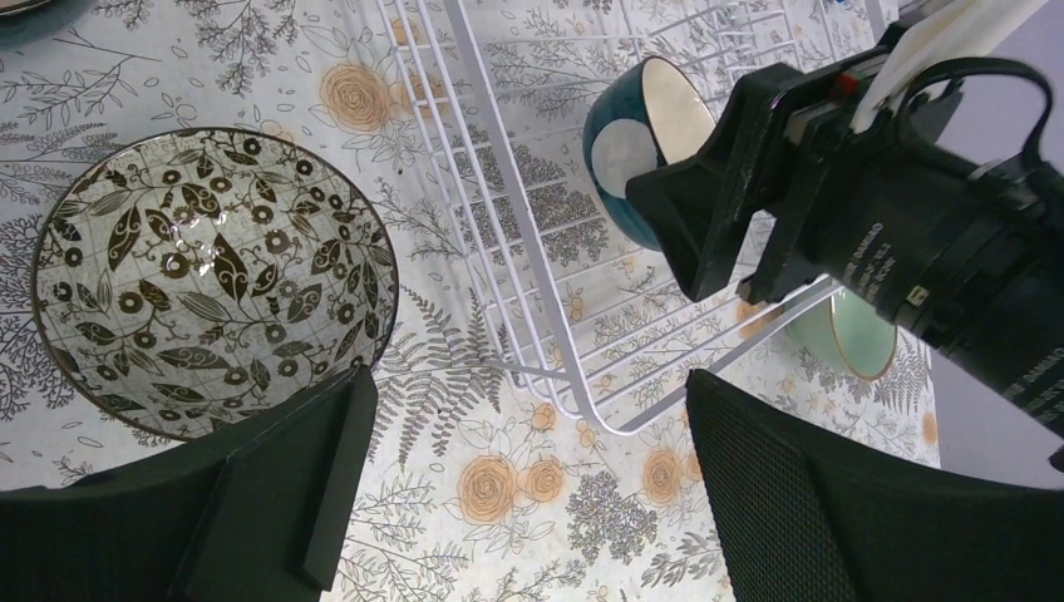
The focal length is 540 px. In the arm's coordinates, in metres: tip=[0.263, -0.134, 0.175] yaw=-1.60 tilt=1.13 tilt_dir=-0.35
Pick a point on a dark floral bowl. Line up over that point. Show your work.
Dark floral bowl: at (216, 279)
Going straight down, the gripper lands at: (355, 382)
Gap right in the image: about -0.070 m
Gap up in the image: about 0.043 m
Image right, in the arm's axes = (cos(yaw), sin(yaw)) = (cos(-1.60), sin(-1.60)) = (-0.029, -1.000)
Image up, in the arm's axes = (-sin(yaw), cos(yaw)) = (1.000, -0.029)
Move = gap right * image right + gap up * image up = -0.070 * (-0.029, -1.000) + 0.043 * (1.000, -0.029) = (0.045, 0.069) m
Goal = tip + move = (0.263, -0.134) + (0.045, 0.069) = (0.308, -0.065) m
Length of the move = sqrt(0.045^2 + 0.069^2) = 0.082 m
Lined up before the move (within 0.02 m)? 0.082 >= 0.02, so no
